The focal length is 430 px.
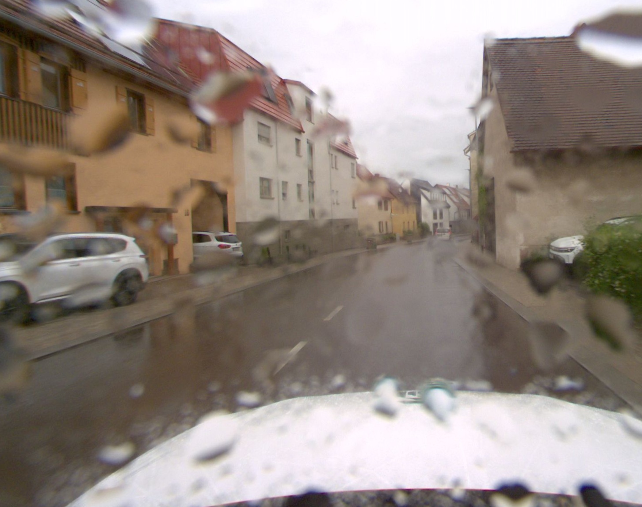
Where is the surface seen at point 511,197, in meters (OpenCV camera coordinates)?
(6.81, -1.96, 14.16)

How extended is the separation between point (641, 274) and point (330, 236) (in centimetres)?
2862

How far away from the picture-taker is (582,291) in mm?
8581

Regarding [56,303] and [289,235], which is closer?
[56,303]

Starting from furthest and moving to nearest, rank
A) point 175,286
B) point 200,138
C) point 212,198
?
point 212,198, point 200,138, point 175,286

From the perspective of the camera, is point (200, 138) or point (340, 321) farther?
point (200, 138)

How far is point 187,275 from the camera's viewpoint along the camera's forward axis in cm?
1776

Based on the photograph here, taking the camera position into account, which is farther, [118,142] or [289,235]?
[289,235]

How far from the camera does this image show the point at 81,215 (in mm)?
13855

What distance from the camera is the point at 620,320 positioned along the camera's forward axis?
584 cm

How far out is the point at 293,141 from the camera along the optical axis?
27174mm

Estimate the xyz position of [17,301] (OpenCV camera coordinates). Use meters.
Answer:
(-5.03, 0.78, 8.73)

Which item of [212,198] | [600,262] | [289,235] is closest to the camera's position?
[600,262]

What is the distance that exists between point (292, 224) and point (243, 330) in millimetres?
7542

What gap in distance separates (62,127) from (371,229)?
39.6 metres

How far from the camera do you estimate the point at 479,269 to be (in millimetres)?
15134

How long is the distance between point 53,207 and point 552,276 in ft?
46.9

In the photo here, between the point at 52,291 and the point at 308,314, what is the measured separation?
4.75 m

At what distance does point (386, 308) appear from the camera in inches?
340

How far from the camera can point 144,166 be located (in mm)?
16321

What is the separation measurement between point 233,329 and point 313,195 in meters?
12.4

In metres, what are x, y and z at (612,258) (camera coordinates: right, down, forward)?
(4.77, 0.11, 6.23)

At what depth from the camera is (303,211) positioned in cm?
2870
